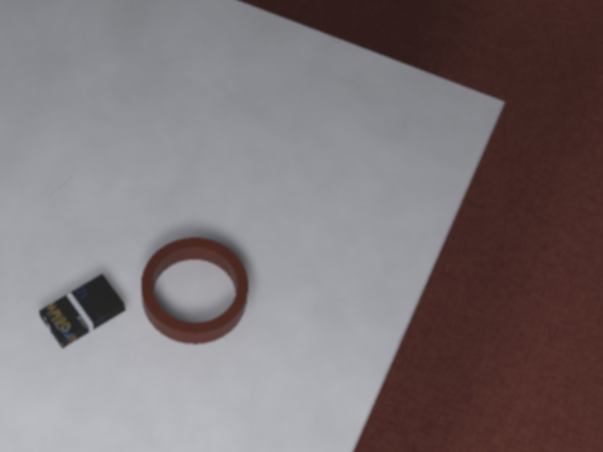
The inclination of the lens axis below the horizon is 59°.
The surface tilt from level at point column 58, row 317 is 0°.
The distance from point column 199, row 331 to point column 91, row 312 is 10.0cm.
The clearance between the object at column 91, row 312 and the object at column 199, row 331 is 1.6cm.
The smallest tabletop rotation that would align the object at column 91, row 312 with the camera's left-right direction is 37°.
